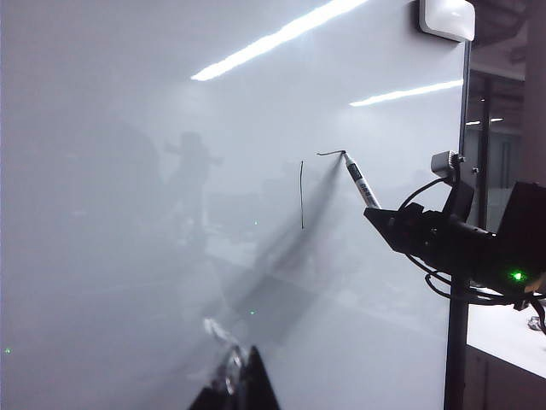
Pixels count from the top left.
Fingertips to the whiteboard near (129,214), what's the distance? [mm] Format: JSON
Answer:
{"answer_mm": 377}
